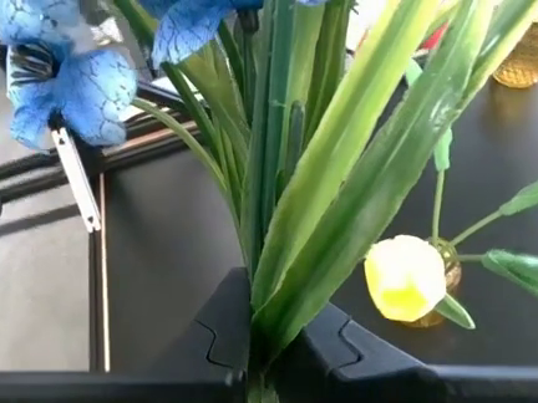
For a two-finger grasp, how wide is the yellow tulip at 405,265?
3.3 cm
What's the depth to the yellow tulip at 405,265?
16.7 cm
